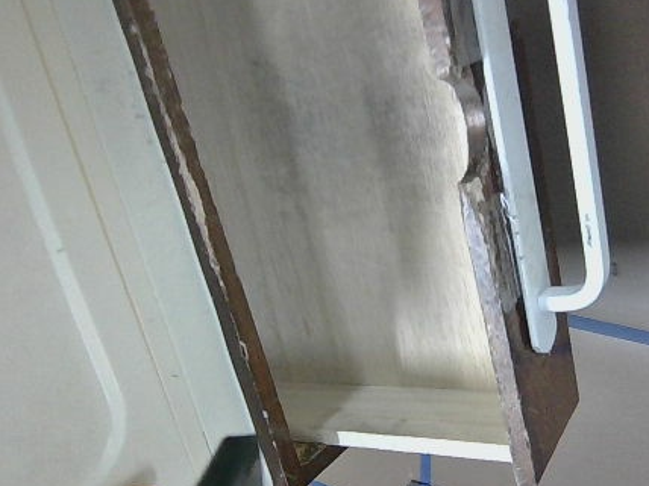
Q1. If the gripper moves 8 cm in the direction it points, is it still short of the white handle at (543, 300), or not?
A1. Yes

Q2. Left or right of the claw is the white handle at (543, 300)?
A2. right

